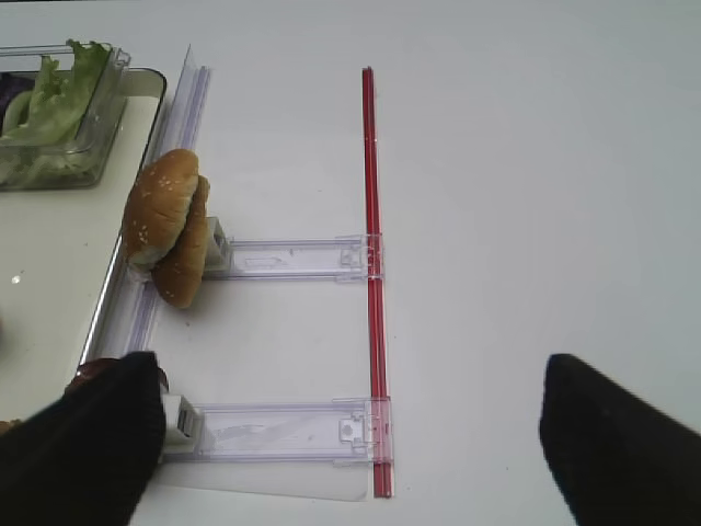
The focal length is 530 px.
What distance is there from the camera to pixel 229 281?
0.396 metres

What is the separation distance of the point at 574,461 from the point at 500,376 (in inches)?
10.05

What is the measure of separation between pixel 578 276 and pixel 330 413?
0.673 feet

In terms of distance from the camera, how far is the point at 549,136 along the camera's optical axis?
47.7 cm

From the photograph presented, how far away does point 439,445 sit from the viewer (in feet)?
1.067

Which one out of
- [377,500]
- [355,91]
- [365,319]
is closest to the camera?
[377,500]

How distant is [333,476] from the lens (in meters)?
0.316

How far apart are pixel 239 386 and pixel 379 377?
9.2 cm

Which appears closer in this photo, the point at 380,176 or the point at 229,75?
the point at 380,176

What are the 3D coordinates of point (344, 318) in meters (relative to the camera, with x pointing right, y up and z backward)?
(-0.006, -0.051, -0.376)

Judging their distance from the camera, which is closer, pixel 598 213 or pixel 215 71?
pixel 598 213

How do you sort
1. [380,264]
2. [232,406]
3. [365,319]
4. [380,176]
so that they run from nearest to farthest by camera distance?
[232,406] < [365,319] < [380,264] < [380,176]

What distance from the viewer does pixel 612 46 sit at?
0.549m

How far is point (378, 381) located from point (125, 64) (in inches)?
14.46

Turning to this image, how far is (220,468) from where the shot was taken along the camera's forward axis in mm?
320

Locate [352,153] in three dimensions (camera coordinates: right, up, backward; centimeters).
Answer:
(-0.1, 8.1, -47.0)

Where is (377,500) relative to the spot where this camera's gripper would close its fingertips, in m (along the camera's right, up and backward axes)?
(0.014, -0.112, -0.189)

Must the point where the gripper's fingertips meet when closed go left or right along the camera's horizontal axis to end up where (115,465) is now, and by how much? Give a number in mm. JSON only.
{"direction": "left", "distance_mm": 43}

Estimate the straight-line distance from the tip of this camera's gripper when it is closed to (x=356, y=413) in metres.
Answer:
0.229

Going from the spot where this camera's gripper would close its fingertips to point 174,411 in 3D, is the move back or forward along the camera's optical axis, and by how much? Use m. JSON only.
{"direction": "forward", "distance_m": 0.175}

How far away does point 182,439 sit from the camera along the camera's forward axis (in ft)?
1.013

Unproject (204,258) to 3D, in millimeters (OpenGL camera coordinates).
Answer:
(-95, -7, -339)

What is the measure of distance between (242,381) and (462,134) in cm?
28.6

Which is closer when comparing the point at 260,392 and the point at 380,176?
the point at 260,392

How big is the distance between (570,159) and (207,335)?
330mm

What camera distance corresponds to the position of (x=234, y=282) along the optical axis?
39.5 cm

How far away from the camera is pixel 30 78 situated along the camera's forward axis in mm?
491
